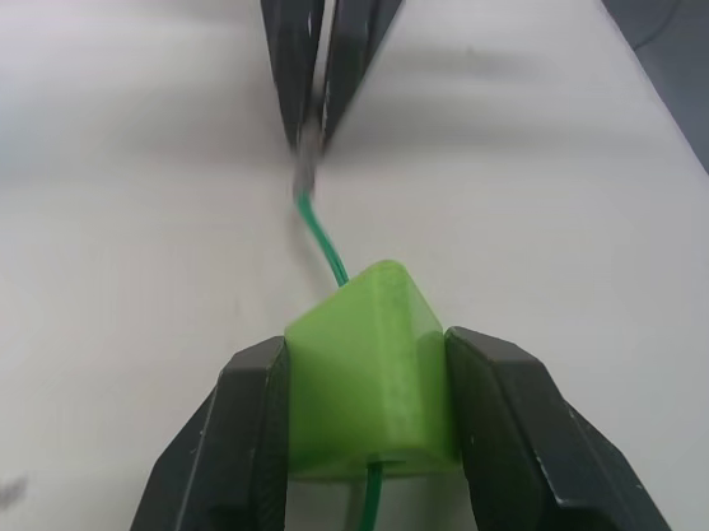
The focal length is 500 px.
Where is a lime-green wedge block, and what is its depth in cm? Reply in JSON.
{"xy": [368, 362], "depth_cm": 8.0}
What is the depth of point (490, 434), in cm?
7.0
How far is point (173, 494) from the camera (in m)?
0.061
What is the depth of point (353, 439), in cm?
7.7
